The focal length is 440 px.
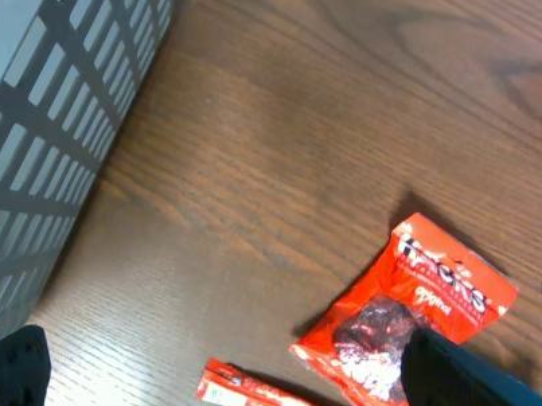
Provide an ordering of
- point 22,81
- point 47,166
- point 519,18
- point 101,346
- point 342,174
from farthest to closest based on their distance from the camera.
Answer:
1. point 519,18
2. point 342,174
3. point 101,346
4. point 47,166
5. point 22,81

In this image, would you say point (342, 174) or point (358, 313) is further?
point (342, 174)

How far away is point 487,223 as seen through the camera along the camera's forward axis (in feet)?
1.35

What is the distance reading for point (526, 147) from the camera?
0.42m

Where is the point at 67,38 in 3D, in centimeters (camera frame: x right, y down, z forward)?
(-8.3, -6.7, 16.8)

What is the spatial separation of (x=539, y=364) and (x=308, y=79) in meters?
0.32

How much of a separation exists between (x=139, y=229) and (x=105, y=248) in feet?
0.11

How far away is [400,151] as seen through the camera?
1.337 feet

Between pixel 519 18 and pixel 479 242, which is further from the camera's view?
pixel 519 18

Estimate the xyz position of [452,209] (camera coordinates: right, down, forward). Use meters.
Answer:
(0.160, 0.005, 0.409)

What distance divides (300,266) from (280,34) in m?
0.21

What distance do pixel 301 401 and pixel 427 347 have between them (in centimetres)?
30.4

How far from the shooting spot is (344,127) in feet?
1.32

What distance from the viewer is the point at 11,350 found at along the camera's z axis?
7.9 centimetres

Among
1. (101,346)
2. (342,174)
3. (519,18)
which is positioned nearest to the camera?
(101,346)

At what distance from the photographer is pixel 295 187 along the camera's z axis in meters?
0.39

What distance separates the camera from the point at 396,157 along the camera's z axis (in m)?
0.41

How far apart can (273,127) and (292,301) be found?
0.506 feet

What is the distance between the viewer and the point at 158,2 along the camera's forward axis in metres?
0.28

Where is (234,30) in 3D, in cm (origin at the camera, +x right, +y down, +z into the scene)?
(-3.4, -15.9, 39.8)

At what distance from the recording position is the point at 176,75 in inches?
15.21

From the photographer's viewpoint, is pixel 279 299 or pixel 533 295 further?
pixel 533 295

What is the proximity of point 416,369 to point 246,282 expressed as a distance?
0.29 m
